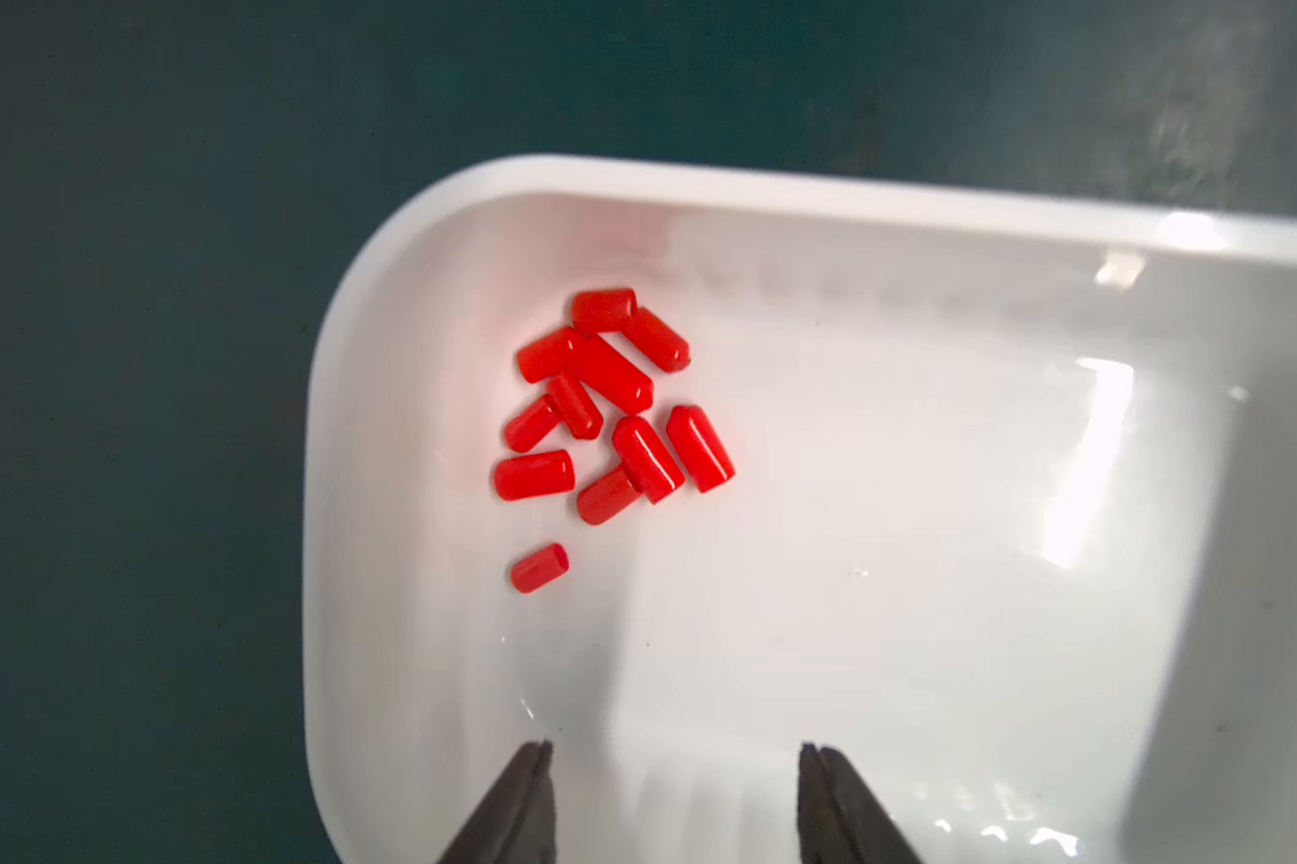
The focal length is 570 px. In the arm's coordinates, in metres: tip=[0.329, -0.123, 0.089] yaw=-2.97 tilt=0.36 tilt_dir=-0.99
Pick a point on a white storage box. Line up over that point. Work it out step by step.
White storage box: pixel (1095, 552)
Spot straight below the gripper: (723, 605)
Gap right in the picture ≈ 0.102 m
Gap up in the picture ≈ 0.019 m
Picture right, in the arm's axes = (cos(yaw), sin(yaw)) = (cos(-2.97), sin(-2.97)) = (-0.985, -0.171)
Picture up, in the arm's axes = (-sin(yaw), cos(yaw)) = (0.171, -0.985)
Move = gap right * picture right + gap up * picture up = 0.102 * (-0.985, -0.171) + 0.019 * (0.171, -0.985) = (-0.097, -0.036) m
Goal = tip + move = (0.329, -0.123) + (-0.097, -0.036) = (0.232, -0.159) m
Length of the move = sqrt((-0.097)^2 + (-0.036)^2) = 0.103 m
Lined up before the move (within 0.02 m)? 0.103 >= 0.02, so no
